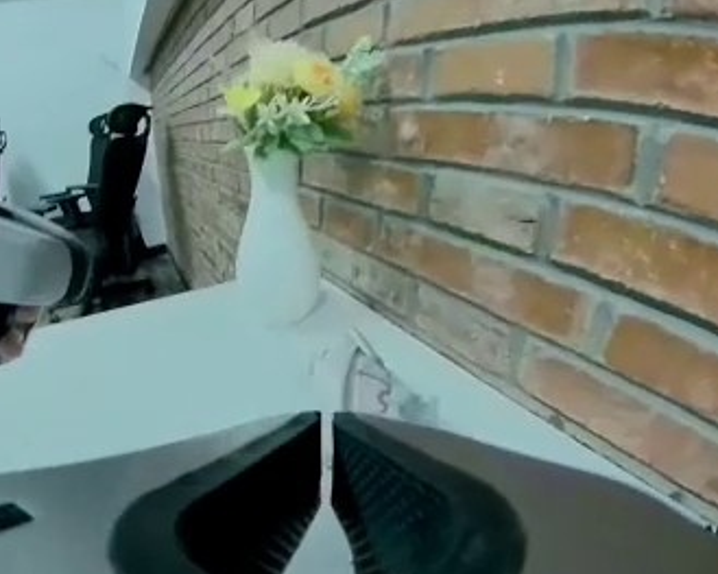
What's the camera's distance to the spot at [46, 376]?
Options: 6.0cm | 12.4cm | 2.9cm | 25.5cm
25.5cm
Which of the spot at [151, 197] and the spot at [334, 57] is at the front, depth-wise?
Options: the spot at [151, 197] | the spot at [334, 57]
the spot at [334, 57]
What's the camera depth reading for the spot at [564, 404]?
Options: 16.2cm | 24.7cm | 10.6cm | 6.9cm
24.7cm
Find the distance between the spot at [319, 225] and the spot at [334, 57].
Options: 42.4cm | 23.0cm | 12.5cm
23.0cm
